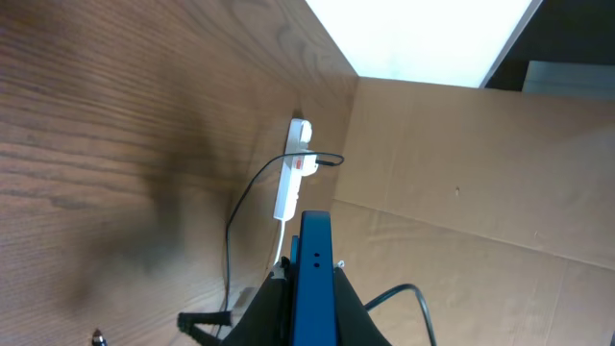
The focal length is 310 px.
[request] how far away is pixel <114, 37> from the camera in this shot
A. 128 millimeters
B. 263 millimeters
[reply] B
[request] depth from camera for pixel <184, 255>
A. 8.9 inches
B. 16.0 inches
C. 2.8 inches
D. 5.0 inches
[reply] B
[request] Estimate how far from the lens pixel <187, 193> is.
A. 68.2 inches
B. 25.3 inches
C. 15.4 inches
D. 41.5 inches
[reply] C
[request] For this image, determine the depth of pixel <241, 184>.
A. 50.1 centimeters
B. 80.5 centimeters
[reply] A
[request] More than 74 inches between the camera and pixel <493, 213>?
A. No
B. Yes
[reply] A
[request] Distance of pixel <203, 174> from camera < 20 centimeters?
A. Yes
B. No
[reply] B
